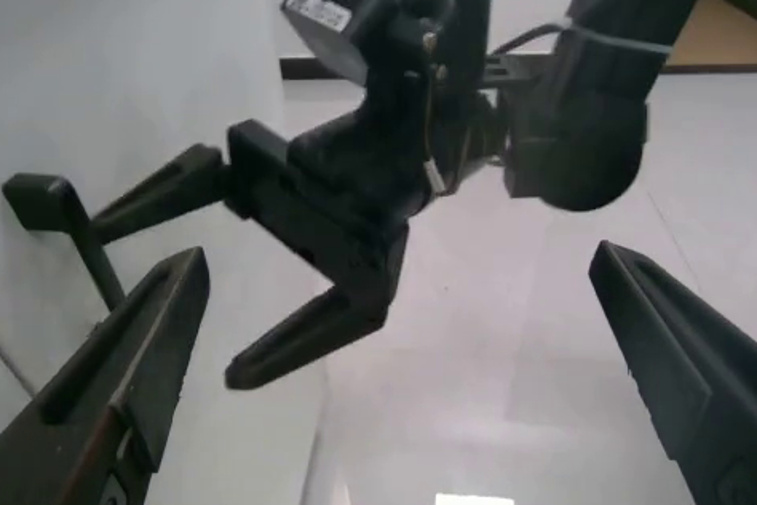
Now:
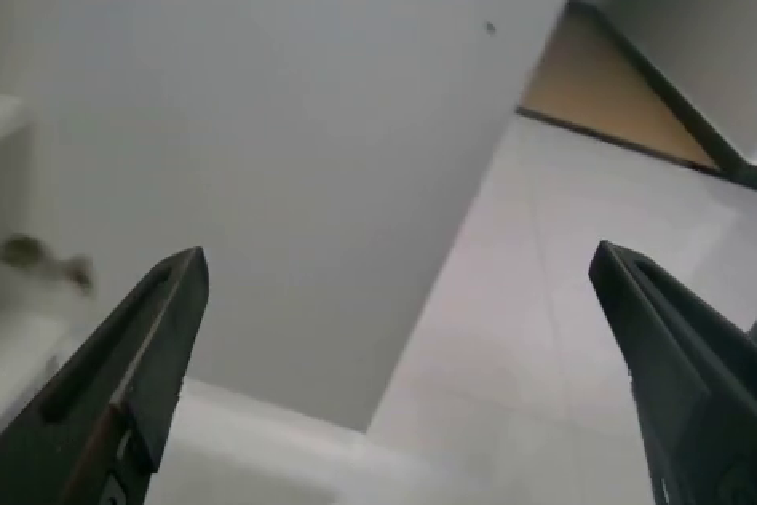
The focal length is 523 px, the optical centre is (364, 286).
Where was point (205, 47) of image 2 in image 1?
hidden
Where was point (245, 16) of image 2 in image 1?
hidden
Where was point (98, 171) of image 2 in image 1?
hidden
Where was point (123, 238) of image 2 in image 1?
hidden
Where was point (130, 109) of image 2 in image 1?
hidden
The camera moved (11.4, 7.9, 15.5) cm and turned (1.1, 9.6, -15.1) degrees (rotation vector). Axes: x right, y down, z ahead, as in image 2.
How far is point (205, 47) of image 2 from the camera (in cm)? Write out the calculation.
In image 1: hidden, so can't triangulate
Estimated depth ≈ 40.5 cm
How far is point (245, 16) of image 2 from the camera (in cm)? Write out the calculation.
In image 1: hidden, so can't triangulate
Estimated depth ≈ 39.1 cm
